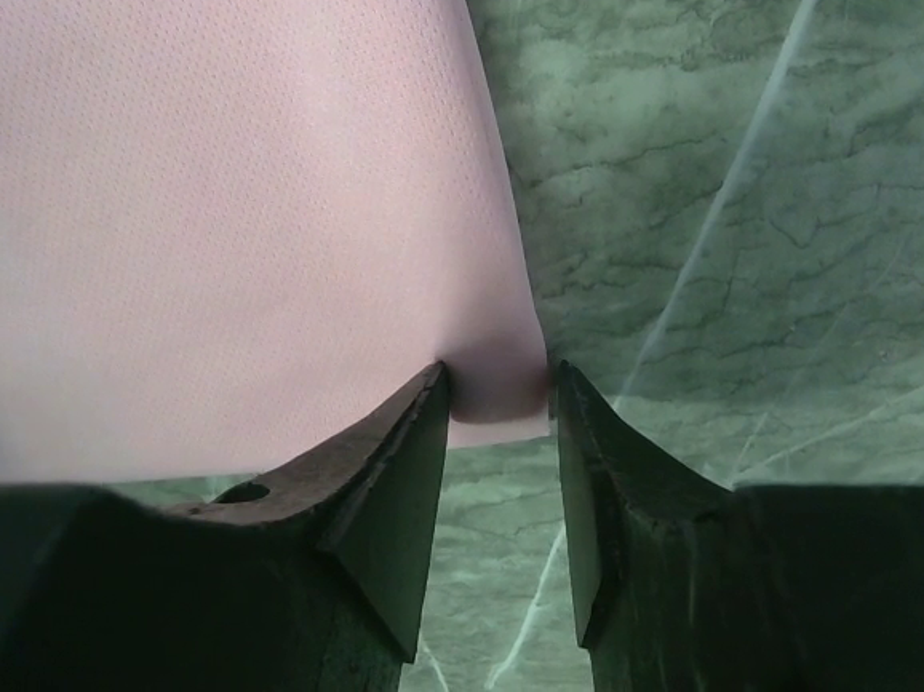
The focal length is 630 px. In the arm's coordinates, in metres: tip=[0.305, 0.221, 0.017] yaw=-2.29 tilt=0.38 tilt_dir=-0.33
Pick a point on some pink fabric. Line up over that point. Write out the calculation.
Pink fabric: pixel (258, 213)
Going straight down, the gripper lands at: (502, 381)
Offset right in the picture ≈ -0.051 m
Offset up in the picture ≈ 0.042 m
Picture right, in the arm's axes = (cos(yaw), sin(yaw)) = (cos(-2.29), sin(-2.29)) = (-0.659, -0.752)
Picture up, in the arm's axes = (-sin(yaw), cos(yaw)) = (0.752, -0.659)
Move = offset right × picture right + offset up × picture up = -0.051 × (-0.659, -0.752) + 0.042 × (0.752, -0.659) = (0.065, 0.011) m
New position = tip + move = (0.305, 0.221) + (0.065, 0.011) = (0.370, 0.232) m
Length of the move = √(0.065² + 0.011²) = 0.066 m
Lined up to begin with (within 0.02 m)? 0.066 ≥ 0.02, so no
